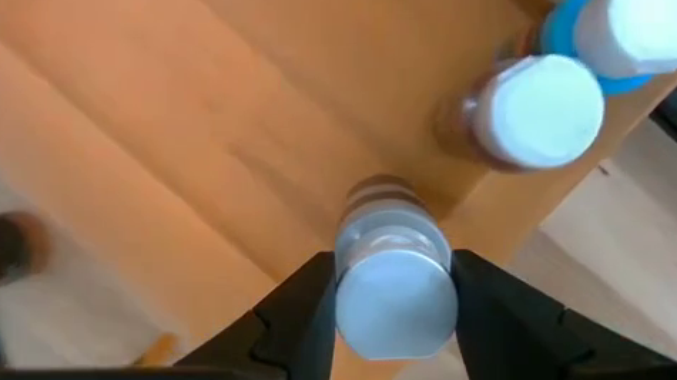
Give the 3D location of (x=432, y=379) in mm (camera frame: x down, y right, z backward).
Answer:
(91, 46, -221)

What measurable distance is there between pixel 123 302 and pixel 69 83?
10.8 centimetres

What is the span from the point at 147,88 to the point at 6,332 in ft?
0.472

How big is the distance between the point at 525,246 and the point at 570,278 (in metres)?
0.026

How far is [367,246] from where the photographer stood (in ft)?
0.321

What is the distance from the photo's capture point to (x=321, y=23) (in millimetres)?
205

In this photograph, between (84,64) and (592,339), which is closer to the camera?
(592,339)

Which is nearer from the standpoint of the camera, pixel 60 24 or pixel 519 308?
pixel 519 308

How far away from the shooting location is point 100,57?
8.51 inches

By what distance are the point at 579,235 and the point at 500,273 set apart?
0.141 metres

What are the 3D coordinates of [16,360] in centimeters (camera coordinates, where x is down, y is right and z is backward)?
(8.7, -16.3, -23.9)

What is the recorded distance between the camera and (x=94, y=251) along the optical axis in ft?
0.747

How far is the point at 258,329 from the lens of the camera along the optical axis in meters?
0.068

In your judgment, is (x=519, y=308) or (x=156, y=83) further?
(x=156, y=83)

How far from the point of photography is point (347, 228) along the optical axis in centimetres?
11.3

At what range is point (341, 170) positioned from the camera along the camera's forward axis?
0.697ft

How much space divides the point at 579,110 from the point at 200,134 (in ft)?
0.538

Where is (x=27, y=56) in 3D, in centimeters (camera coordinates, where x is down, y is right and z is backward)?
(-6.2, -14.5, -21.9)

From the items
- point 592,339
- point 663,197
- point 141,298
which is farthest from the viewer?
point 141,298

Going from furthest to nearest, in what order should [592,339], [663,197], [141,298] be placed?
1. [141,298]
2. [663,197]
3. [592,339]

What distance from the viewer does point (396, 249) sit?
0.091 meters

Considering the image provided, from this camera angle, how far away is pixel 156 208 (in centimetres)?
22.2

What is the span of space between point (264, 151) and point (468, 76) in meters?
0.098
